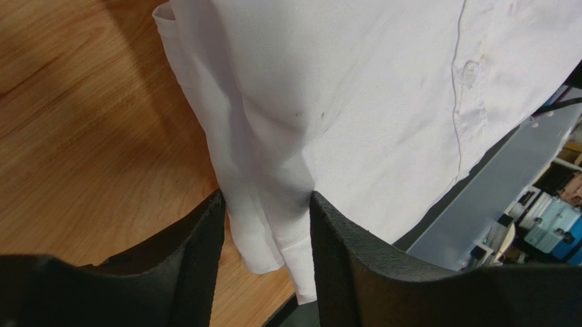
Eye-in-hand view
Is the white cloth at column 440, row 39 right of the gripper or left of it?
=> right
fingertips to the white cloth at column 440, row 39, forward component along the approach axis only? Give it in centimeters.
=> 7.3
